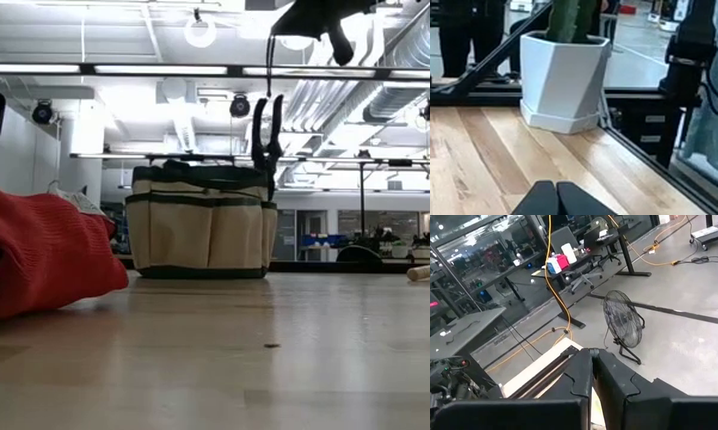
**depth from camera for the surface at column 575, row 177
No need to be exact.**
55 cm from the camera.

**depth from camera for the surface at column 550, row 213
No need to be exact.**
9 cm from the camera.

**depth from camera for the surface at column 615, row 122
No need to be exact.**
84 cm from the camera.

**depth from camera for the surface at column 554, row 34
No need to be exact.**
69 cm from the camera.

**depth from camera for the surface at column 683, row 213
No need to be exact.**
52 cm from the camera.

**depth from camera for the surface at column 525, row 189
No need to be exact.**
51 cm from the camera.

